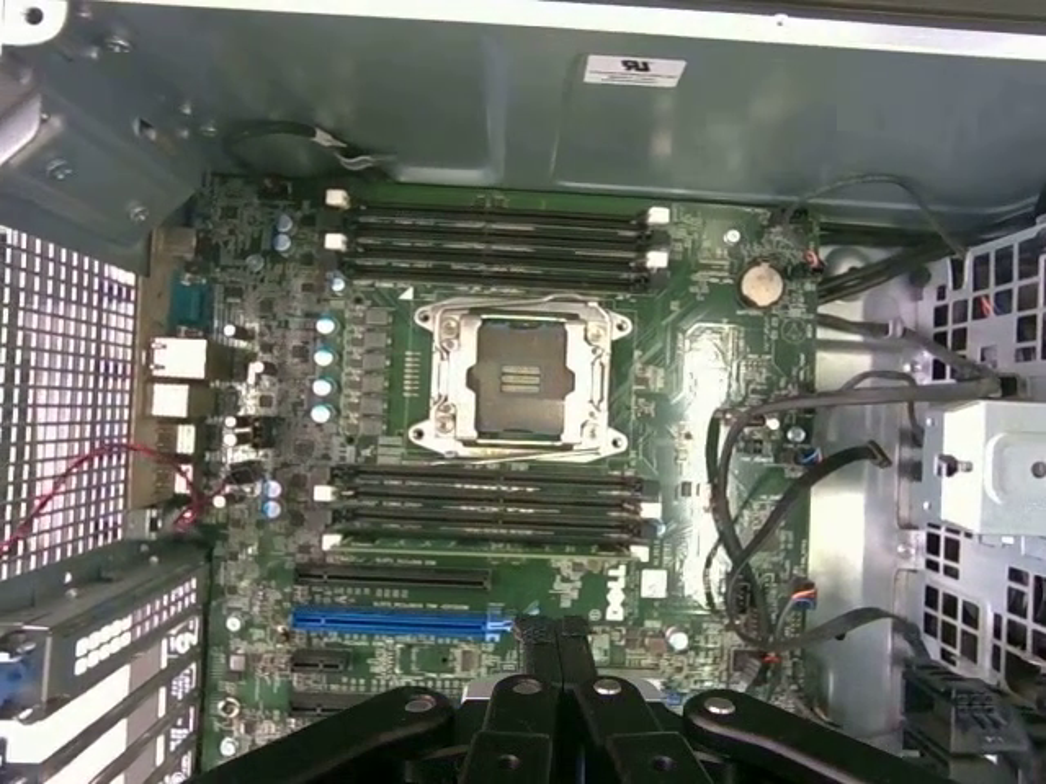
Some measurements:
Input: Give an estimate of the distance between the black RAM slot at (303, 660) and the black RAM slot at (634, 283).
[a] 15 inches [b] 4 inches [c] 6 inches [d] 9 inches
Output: d
